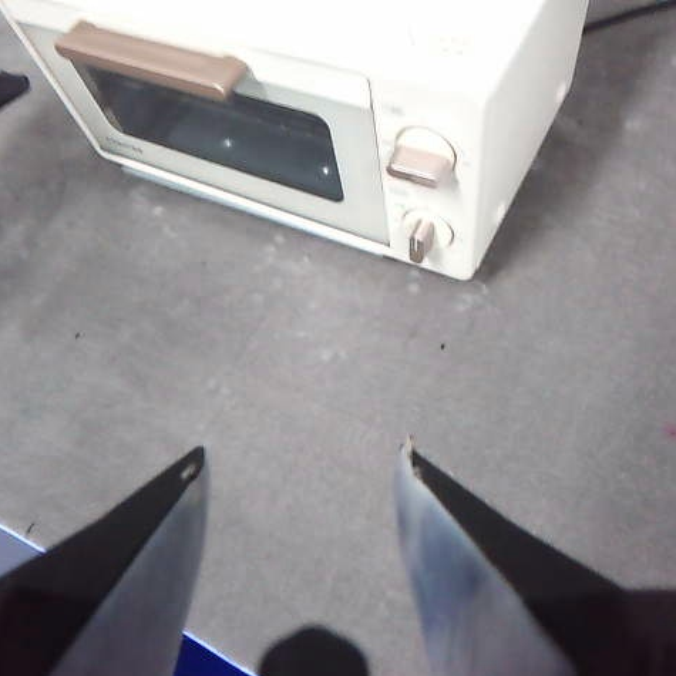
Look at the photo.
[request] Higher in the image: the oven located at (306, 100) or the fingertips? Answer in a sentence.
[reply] In the image, the oven located at (306, 100) appears higher than the fingertips.
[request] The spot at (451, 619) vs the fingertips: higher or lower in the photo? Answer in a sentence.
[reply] The spot at (451, 619) is lower in the photo.
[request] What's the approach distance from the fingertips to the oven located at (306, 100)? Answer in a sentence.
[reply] The along-axis distance from the fingertips to the oven located at (306, 100) works out to 11.6 in.
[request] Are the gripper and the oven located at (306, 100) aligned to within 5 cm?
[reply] no
